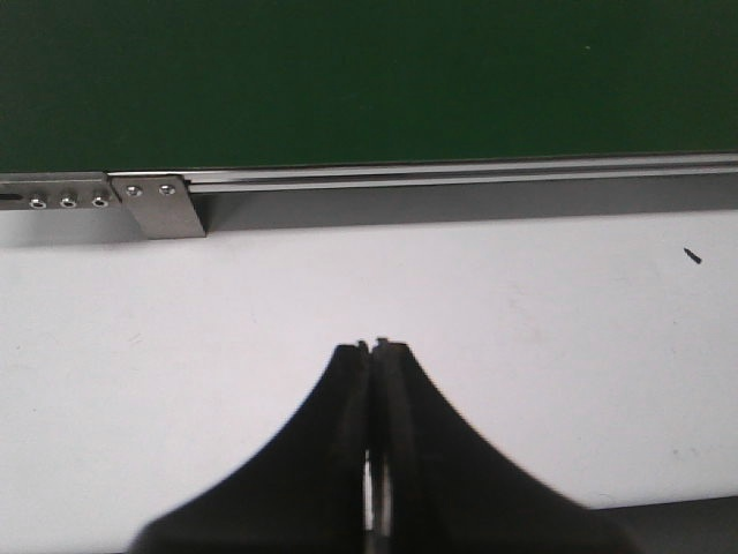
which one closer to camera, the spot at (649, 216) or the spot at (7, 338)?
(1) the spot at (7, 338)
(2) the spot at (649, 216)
(1)
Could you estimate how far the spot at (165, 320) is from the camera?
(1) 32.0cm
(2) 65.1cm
(1)
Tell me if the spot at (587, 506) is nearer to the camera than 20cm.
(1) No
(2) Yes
(1)
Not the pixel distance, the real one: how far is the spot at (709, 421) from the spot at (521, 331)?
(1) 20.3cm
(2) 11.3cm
(2)
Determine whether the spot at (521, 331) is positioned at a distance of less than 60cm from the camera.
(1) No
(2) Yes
(2)
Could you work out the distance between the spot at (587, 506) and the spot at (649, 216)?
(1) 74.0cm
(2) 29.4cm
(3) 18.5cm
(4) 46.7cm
(3)
